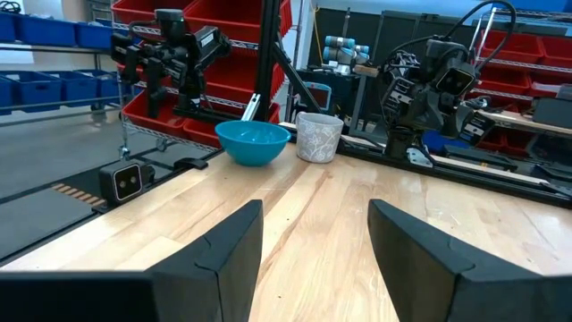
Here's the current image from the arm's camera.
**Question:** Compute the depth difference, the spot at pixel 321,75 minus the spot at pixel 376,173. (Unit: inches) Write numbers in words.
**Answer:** Seventy-six inches

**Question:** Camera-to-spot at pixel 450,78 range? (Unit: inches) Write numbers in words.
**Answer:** Nineteen inches

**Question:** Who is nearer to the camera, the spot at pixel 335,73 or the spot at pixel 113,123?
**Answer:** The spot at pixel 335,73

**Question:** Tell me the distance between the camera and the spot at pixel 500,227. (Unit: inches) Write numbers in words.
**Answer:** Nineteen inches

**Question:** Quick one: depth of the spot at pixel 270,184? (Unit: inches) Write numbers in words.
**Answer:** Twenty-one inches

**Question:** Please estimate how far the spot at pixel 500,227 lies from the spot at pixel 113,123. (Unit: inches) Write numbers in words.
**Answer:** One hundred thirty-nine inches

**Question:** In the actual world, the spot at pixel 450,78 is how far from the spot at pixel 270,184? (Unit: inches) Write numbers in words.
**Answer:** Fourteen inches

